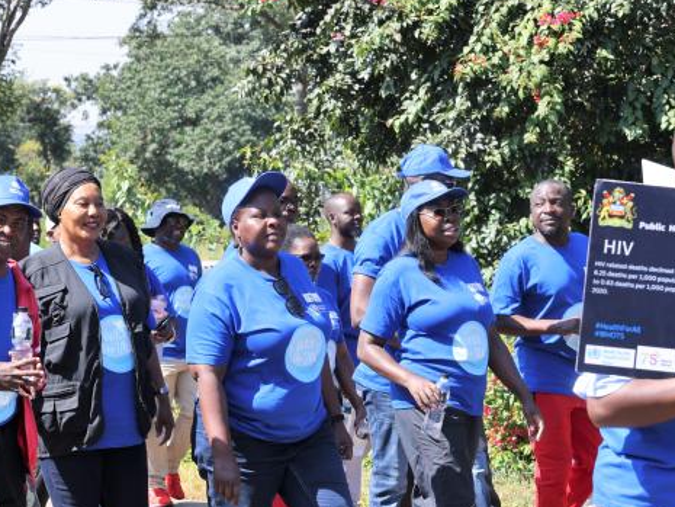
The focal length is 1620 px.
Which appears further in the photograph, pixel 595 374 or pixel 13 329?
pixel 13 329

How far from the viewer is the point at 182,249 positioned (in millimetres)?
11651

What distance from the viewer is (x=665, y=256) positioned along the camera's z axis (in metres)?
3.87

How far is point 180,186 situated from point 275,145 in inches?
1482

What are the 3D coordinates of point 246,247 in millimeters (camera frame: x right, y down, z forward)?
(-370, -23, 6549)

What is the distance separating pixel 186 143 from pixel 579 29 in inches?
1608

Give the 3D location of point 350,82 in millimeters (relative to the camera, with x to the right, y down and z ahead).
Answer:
(133, -1758, 16722)

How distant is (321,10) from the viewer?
17373 mm

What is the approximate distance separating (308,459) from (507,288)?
208cm

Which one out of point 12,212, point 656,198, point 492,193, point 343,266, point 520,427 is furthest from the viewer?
point 492,193

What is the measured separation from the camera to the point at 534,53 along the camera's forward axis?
47.6 feet

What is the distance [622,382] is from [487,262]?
11795mm

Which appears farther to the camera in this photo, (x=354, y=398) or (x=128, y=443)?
(x=354, y=398)

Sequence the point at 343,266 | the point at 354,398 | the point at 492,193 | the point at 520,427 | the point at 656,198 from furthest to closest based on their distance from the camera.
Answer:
the point at 492,193
the point at 520,427
the point at 343,266
the point at 354,398
the point at 656,198

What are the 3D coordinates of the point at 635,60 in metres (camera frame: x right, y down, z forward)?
(2.72, -1.77, 14.99)

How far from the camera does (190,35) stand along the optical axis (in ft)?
185

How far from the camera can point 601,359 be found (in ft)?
12.7

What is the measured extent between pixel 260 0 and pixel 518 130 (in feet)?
10.5

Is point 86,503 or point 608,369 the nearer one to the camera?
point 608,369

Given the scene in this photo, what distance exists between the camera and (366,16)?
54.0ft

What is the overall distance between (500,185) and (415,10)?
1.87 m

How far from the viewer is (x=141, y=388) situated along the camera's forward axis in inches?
258

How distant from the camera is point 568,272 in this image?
8282mm
